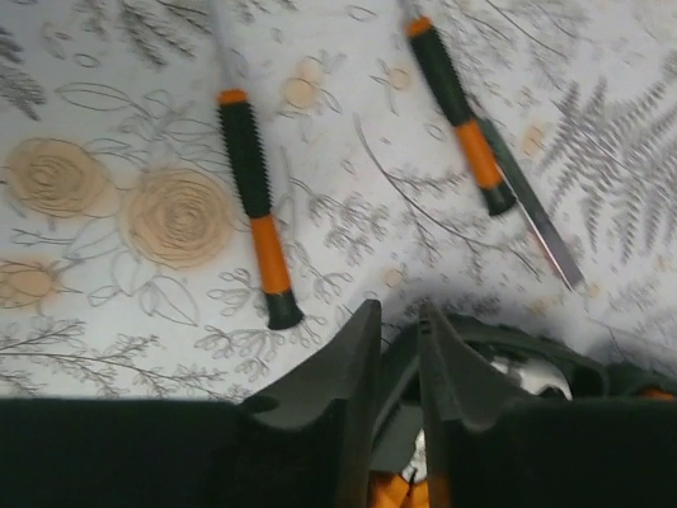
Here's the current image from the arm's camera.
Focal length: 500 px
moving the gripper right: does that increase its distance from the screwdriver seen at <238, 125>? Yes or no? yes
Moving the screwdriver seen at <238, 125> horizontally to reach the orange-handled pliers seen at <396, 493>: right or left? right
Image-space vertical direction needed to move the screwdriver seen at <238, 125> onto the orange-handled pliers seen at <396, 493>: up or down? down
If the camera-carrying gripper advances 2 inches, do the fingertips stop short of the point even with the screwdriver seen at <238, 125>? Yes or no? yes
